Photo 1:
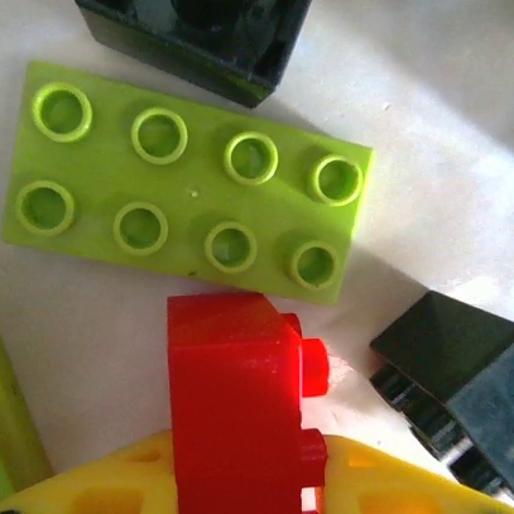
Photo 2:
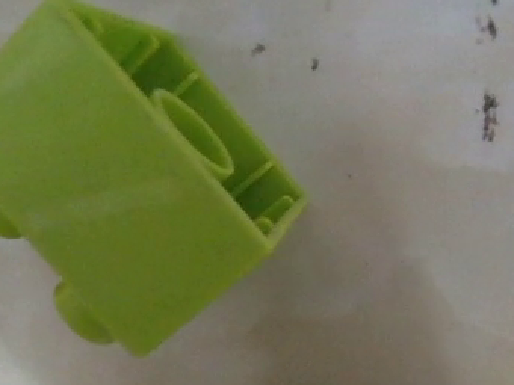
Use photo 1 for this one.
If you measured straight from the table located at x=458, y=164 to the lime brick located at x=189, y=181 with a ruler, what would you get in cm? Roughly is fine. 6
